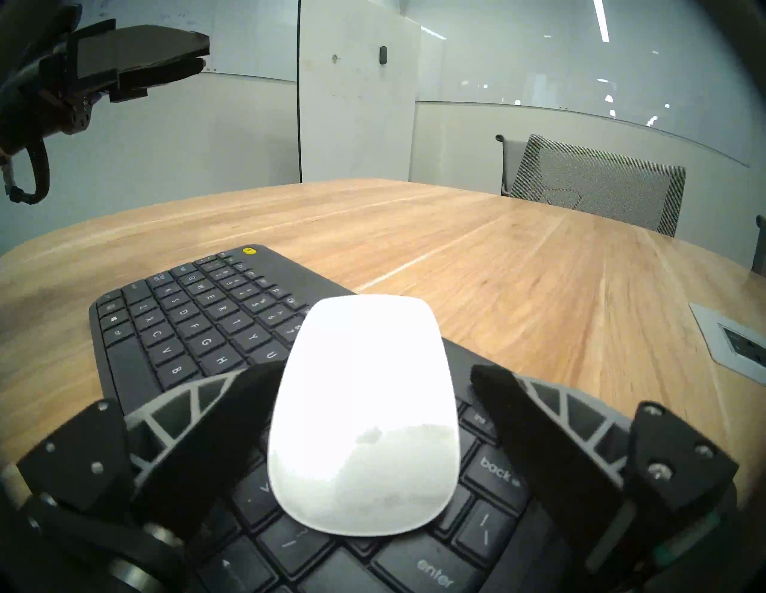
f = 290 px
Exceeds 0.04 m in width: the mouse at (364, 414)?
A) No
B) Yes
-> B
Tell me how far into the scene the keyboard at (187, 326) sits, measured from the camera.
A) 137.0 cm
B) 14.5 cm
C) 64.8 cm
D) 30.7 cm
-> B
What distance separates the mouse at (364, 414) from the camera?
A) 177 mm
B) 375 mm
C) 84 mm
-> C
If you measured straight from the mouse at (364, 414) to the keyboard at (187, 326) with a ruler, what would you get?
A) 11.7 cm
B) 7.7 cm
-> A
